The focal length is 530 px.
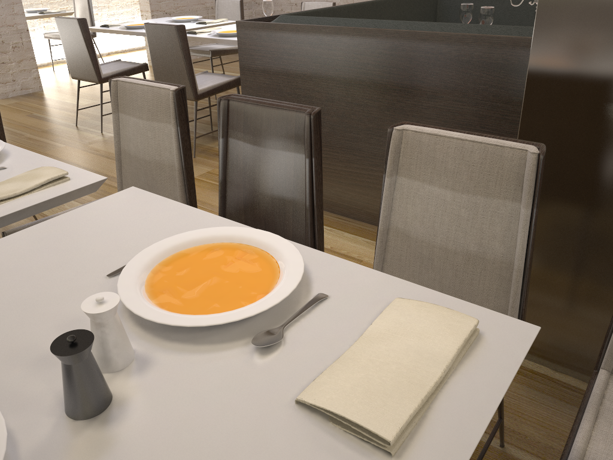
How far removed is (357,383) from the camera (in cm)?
69

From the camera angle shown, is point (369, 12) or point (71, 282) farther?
point (369, 12)

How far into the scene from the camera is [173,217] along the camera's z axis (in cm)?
119

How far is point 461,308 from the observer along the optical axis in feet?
2.82

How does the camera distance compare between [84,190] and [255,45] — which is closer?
[84,190]

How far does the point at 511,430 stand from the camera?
1.57m

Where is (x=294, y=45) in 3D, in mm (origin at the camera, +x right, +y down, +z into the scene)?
(-62, -818, 2672)

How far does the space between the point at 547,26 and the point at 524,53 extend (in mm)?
646

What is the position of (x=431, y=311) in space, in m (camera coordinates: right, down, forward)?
(0.19, 0.16, 0.82)

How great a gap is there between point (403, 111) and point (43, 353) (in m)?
1.96

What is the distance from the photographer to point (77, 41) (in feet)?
13.8

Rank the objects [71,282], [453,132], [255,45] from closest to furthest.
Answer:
[71,282], [453,132], [255,45]

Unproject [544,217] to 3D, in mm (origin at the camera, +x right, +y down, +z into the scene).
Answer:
(725, 29, 1616)

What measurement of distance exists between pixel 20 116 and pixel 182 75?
2303 mm

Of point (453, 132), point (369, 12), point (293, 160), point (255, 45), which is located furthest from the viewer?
point (369, 12)

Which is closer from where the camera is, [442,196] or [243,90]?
[442,196]

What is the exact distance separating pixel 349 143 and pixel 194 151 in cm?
151

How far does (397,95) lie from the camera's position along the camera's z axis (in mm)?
2424

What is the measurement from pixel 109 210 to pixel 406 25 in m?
1.73

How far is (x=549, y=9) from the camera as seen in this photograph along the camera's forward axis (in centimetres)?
141

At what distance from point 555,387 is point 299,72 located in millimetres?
1823

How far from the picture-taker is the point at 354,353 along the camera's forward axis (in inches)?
30.0

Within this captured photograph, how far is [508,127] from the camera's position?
2.17 m
